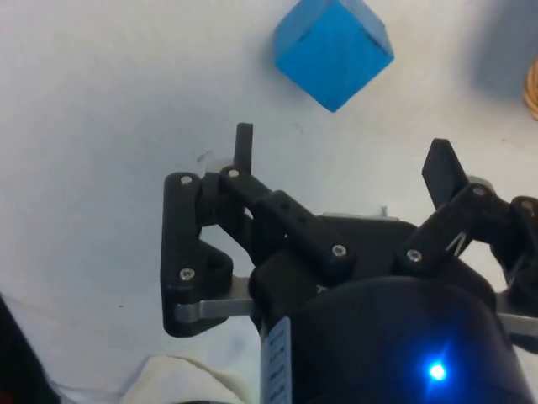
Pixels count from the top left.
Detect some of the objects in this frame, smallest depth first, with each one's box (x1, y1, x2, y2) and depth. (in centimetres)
blue cube: [274, 0, 393, 112], 28.7 cm
white cloth: [121, 357, 248, 404], 60.3 cm

